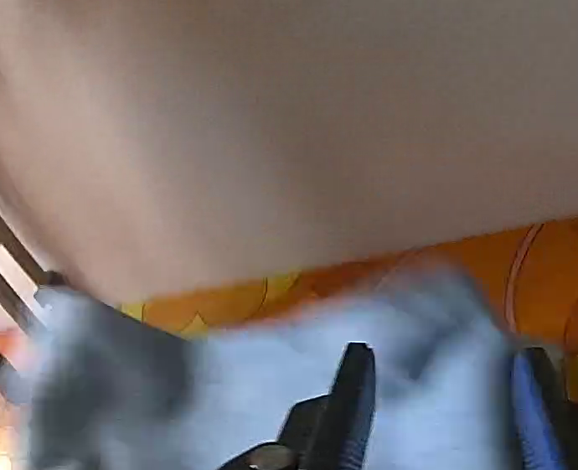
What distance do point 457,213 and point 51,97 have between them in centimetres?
27.3

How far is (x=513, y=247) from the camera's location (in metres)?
0.304

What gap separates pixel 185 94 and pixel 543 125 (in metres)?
0.209

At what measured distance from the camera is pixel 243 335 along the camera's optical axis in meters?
0.279

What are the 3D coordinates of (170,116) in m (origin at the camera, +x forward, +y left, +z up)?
(0.299, 0.073, 0.069)

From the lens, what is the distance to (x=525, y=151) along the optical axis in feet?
0.920

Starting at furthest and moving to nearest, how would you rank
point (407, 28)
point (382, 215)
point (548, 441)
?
point (382, 215)
point (407, 28)
point (548, 441)

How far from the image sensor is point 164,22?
0.260 meters

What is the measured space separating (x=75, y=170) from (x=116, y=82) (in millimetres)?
76

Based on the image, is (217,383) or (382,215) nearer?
(217,383)

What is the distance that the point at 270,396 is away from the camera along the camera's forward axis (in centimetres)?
24.6

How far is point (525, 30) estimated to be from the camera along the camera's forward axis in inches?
9.21

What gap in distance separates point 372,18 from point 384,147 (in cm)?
8.0

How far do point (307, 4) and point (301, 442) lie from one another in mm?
219

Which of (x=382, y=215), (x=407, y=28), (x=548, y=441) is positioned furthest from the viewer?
(x=382, y=215)

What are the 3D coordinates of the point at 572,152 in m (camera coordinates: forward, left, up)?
(0.275, -0.169, 0.052)

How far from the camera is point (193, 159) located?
31.7 cm

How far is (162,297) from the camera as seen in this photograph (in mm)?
401

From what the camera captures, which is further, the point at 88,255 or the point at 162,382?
the point at 88,255

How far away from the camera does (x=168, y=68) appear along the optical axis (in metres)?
0.278

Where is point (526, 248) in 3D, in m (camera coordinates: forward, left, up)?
(0.299, -0.148, -0.009)

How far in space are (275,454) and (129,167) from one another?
0.279 meters

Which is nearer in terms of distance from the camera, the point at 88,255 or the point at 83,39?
the point at 83,39
